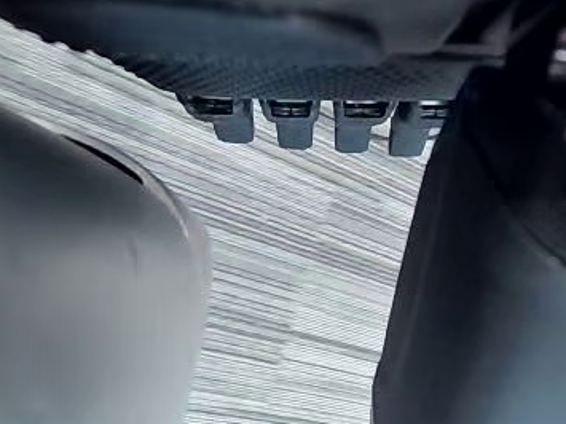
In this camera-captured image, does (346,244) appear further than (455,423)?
Yes

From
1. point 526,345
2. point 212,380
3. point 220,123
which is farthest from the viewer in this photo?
point 212,380

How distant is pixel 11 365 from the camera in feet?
0.38

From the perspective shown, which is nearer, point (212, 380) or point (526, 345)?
point (526, 345)

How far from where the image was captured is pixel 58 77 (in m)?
0.56

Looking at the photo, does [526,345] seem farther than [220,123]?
No

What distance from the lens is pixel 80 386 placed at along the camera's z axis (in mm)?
125

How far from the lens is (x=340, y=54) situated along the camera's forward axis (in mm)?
59

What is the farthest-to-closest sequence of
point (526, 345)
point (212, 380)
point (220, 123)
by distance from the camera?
point (212, 380), point (220, 123), point (526, 345)

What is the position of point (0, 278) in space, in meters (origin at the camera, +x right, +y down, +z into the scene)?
(-0.064, 0.015, 0.117)

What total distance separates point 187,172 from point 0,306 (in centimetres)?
51.0

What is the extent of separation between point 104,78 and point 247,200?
0.732 ft

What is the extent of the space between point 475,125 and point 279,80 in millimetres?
33

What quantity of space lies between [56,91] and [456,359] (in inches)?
23.36

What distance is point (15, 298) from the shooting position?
0.12 metres

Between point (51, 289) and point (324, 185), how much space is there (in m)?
0.58

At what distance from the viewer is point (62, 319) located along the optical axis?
125 millimetres

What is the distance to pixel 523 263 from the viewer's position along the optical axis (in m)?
0.04

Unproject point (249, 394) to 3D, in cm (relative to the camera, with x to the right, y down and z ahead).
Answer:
(-4.5, 25.4, 67.2)

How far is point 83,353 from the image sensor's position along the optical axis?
127 millimetres

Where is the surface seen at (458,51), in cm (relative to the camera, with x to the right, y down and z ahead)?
(2.1, -1.9, 5.4)

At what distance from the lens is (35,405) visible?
117 mm
